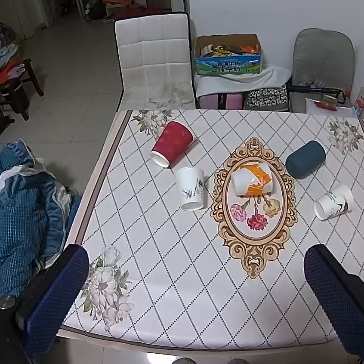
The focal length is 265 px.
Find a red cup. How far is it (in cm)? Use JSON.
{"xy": [172, 144], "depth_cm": 67.9}
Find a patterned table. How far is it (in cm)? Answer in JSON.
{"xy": [193, 272], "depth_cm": 52.6}
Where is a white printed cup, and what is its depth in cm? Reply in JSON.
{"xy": [334, 202], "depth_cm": 54.9}
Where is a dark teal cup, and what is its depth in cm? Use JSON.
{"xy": [306, 159], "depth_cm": 63.5}
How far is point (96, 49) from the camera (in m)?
2.79
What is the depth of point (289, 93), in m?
1.37
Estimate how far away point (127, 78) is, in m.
1.38
